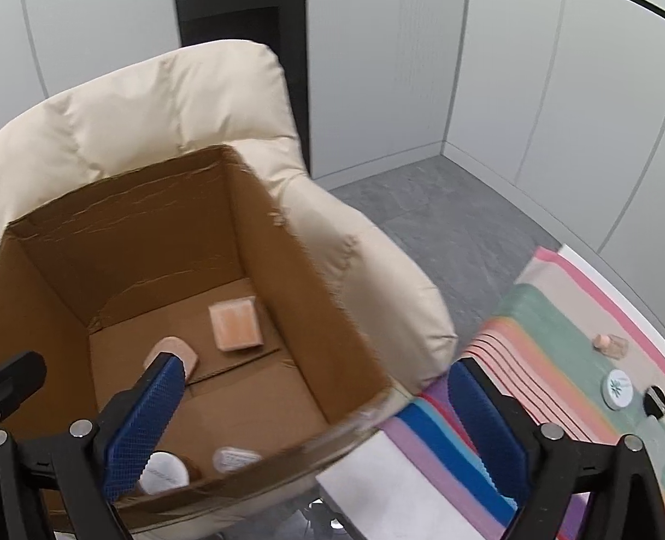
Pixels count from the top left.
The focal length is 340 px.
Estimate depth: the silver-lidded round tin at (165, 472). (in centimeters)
24.0 cm
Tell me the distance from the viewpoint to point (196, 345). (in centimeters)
39.3 cm
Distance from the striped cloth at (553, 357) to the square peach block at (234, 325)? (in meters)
0.400 m
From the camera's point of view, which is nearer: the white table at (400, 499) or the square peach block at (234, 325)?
the white table
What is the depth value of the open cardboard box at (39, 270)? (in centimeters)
28.0 cm
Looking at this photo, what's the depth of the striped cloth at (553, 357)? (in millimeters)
350 mm
